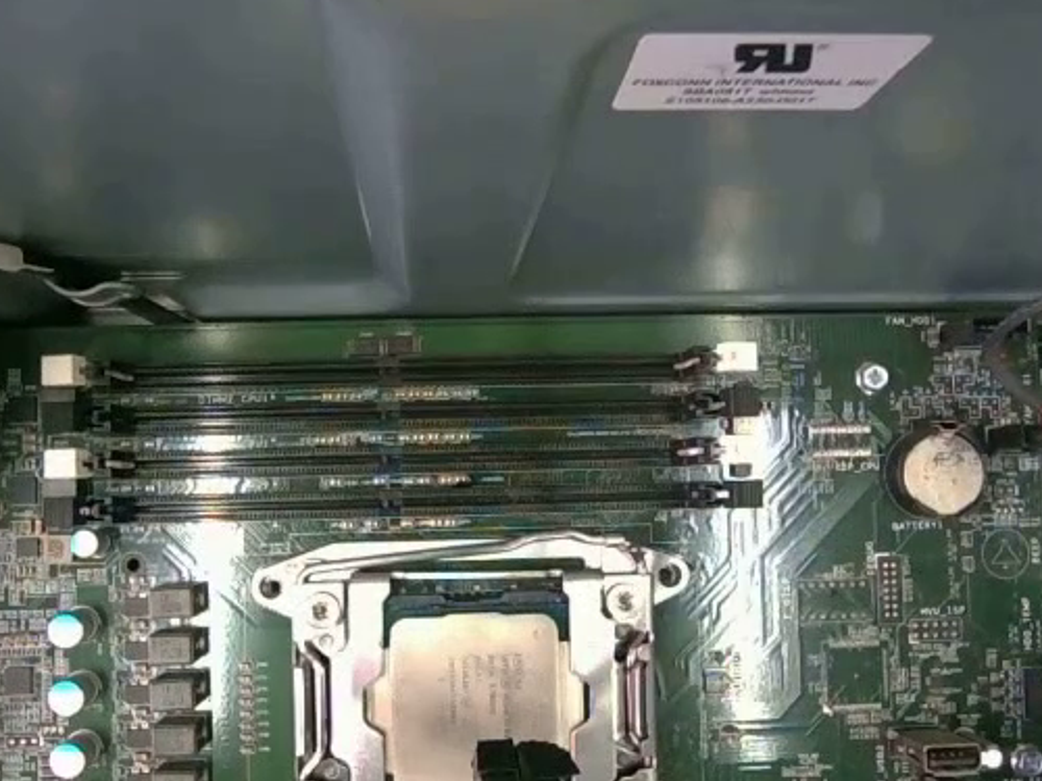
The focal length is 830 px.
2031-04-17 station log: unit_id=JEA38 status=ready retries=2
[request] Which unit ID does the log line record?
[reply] JEA38
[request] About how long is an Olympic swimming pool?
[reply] An Olympic swimming pool is 50 metres long.
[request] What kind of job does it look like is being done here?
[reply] Apparently working on a computer's motherboard
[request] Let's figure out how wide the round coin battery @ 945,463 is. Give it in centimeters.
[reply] approx. 2.4 centimetres
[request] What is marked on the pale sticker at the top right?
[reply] It has a bold black logo like a backwards R joined to a U, with smaller lines of print that include FOXCONN INTERNATIONAL INC.
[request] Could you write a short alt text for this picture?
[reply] A top-down view of a green computer motherboard with a processor in its socket, a row of long dark memory slots and a grey case panel above.
